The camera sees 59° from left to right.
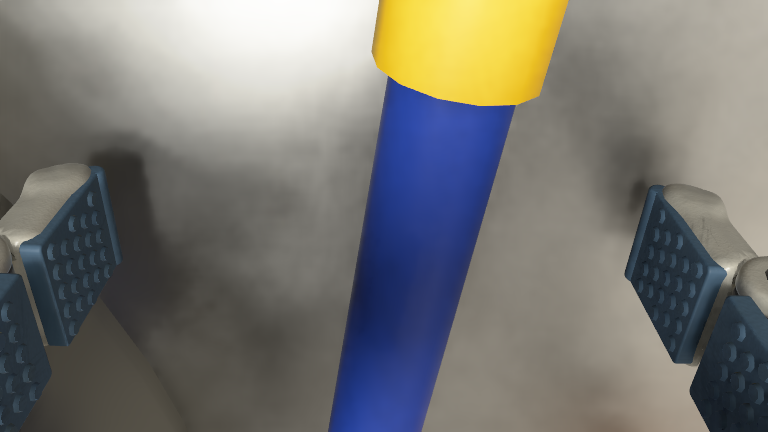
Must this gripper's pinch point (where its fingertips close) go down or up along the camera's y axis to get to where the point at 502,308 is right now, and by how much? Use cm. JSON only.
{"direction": "down", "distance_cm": 2.2}

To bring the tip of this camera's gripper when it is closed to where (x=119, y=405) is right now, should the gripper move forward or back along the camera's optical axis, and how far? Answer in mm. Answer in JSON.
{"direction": "forward", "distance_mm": 27}

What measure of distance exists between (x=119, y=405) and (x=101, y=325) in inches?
0.81

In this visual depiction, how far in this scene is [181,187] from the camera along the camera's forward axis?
15.3 centimetres

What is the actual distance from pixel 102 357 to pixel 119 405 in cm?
1.3

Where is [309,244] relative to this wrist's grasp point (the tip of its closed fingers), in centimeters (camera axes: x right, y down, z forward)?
(-1.6, 0.6, 2.0)

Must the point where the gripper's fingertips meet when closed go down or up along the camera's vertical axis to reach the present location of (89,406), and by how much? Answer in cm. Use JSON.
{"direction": "down", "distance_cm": 4.3}

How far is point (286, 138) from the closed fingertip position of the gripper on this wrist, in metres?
0.026

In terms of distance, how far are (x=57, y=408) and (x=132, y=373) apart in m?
0.033

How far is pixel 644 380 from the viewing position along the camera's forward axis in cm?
17.6

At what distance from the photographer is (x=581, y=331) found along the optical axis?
0.168 metres

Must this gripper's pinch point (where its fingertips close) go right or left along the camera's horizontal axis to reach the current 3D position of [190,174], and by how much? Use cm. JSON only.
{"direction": "left", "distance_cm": 4.2}

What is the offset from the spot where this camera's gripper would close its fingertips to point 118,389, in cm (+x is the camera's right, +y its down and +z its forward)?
(-6.5, 4.2, 2.9)

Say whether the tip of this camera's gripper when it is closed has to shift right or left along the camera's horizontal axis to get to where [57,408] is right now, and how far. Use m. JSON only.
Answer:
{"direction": "left", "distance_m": 0.068}

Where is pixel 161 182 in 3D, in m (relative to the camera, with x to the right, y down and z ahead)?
(-0.050, -0.008, 0.153)

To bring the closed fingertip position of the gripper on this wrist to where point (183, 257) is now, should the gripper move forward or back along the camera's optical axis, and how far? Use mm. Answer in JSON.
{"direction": "forward", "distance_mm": 25}

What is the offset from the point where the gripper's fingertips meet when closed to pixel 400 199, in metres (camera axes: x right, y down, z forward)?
(0.004, -0.003, -0.035)

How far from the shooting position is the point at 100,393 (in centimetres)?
16.2

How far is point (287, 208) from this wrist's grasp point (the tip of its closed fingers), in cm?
2.5

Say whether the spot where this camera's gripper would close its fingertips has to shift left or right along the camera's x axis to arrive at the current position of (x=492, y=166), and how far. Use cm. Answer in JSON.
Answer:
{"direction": "right", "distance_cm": 1.8}
